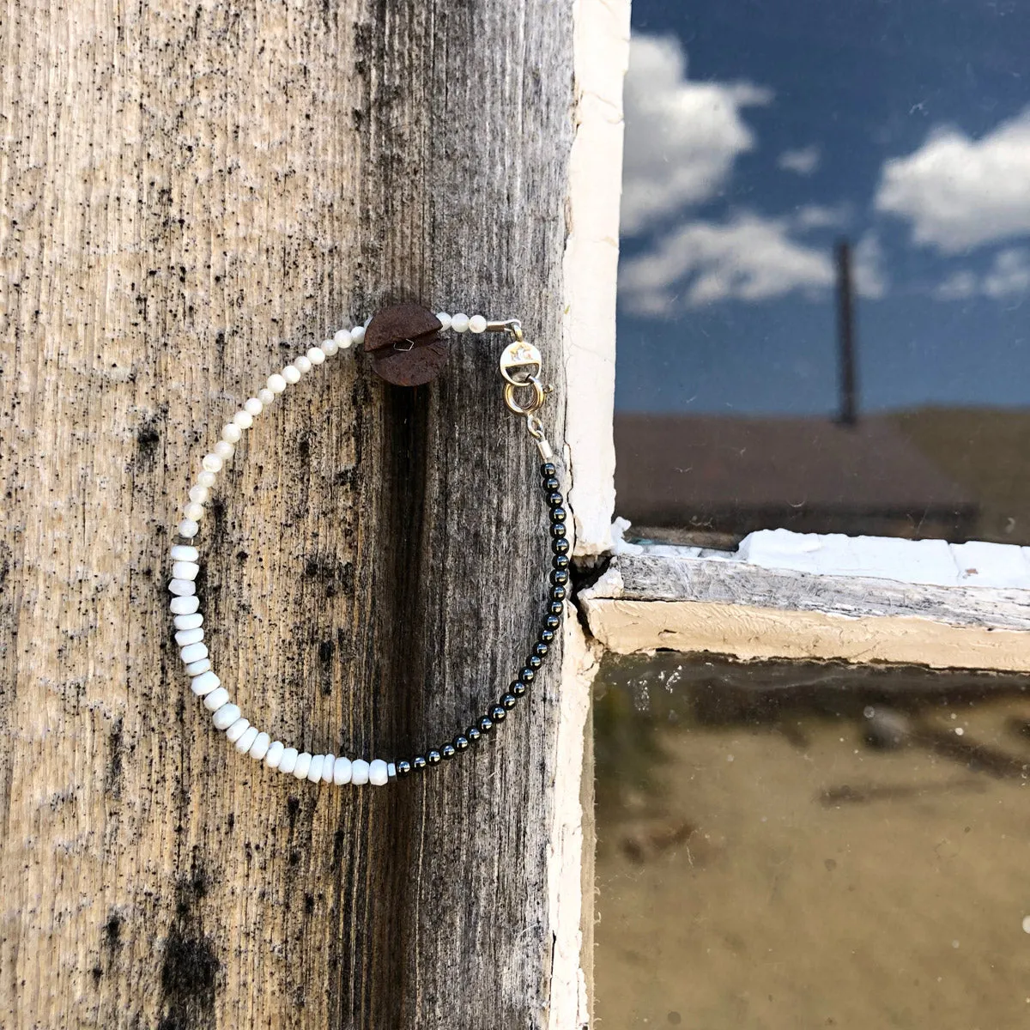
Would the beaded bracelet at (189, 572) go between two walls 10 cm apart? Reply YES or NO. YES
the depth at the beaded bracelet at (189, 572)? Close to 4.9 in.
